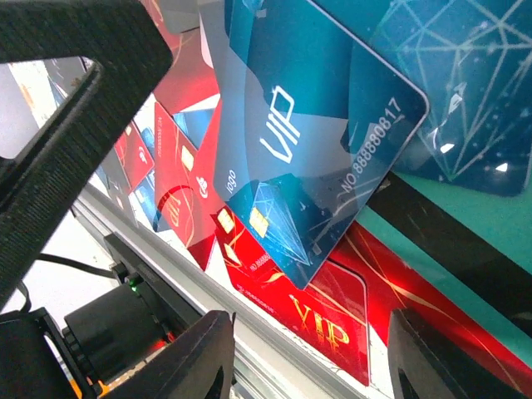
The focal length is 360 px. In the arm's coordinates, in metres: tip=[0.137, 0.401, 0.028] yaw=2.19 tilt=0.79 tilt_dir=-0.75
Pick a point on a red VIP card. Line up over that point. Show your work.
Red VIP card: pixel (328, 316)
Spot straight below the gripper: (356, 294)
Error right in the picture ≈ -0.012 m
Error up in the picture ≈ -0.020 m
Picture right, in the arm's axes = (cos(yaw), sin(yaw)) = (cos(2.19), sin(2.19)) = (-0.580, 0.814)
Picture up, in the arm's axes = (-sin(yaw), cos(yaw)) = (-0.814, -0.580)
Move = error right × picture right + error up × picture up = -0.012 × (-0.580, 0.814) + (-0.020) × (-0.814, -0.580) = (0.023, 0.002) m
Goal = tip + move = (0.137, 0.401) + (0.023, 0.002) = (0.160, 0.403) m
Length of the move = √(0.023² + 0.002²) = 0.023 m
Lined up before moving (within 0.02 m)? 0.023 ≥ 0.02, so no
